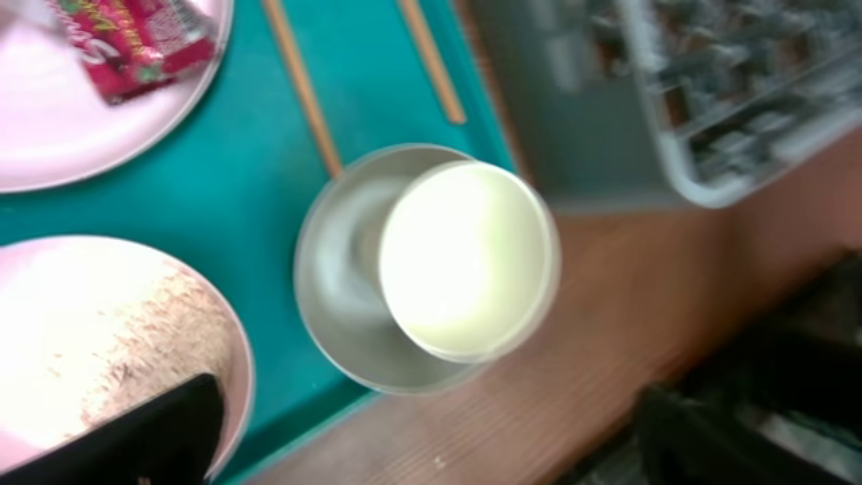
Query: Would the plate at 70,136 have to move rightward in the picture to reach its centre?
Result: yes
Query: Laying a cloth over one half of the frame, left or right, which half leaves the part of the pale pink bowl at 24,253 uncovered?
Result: right
